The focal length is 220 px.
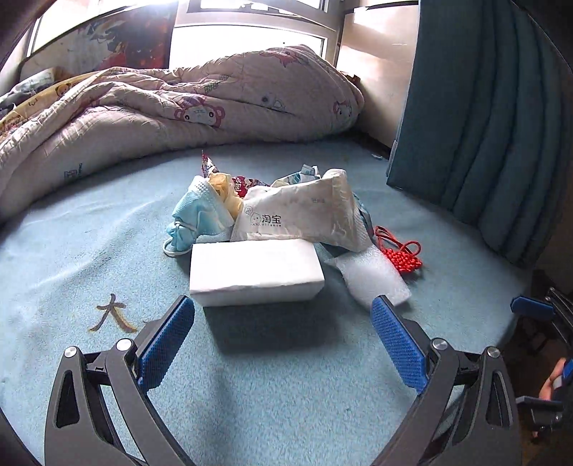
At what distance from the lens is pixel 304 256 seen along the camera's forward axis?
14.0cm

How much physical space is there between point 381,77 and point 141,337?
2.410ft

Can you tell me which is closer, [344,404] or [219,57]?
[344,404]

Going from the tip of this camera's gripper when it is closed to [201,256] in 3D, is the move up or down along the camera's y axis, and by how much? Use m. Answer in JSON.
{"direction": "up", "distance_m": 0.024}

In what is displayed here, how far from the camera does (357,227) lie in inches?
5.59

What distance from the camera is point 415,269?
0.656 ft

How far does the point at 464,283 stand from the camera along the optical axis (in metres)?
0.19

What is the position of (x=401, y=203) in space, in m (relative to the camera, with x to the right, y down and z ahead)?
(0.192, -0.059, 0.321)

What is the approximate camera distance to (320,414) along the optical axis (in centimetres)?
9.6

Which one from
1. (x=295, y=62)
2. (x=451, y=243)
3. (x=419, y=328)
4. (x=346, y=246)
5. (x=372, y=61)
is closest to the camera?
(x=419, y=328)

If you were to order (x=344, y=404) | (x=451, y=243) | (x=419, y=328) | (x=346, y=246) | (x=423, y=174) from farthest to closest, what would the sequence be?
1. (x=423, y=174)
2. (x=451, y=243)
3. (x=346, y=246)
4. (x=344, y=404)
5. (x=419, y=328)

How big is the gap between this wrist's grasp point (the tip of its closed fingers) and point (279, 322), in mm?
27

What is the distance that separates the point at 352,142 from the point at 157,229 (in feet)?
2.00

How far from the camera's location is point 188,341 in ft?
0.40

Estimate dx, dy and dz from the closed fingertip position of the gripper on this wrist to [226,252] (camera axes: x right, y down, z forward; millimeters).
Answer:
(-36, -27, 5)

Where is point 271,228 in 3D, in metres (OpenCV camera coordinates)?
(-0.009, -0.007, 0.154)

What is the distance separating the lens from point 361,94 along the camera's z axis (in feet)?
1.62

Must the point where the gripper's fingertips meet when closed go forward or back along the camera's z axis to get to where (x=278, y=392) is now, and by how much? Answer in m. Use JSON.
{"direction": "back", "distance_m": 0.025}

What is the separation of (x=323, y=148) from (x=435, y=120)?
28.6 cm

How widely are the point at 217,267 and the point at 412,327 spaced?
4.28 inches

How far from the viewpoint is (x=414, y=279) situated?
0.620 feet

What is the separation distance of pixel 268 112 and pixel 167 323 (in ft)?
1.48

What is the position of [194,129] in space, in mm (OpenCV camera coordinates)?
(-187, -229, 395)

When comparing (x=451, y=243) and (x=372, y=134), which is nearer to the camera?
(x=451, y=243)

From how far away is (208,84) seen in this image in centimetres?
38.0

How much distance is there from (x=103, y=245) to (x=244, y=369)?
188mm

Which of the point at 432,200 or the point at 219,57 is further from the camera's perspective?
the point at 219,57
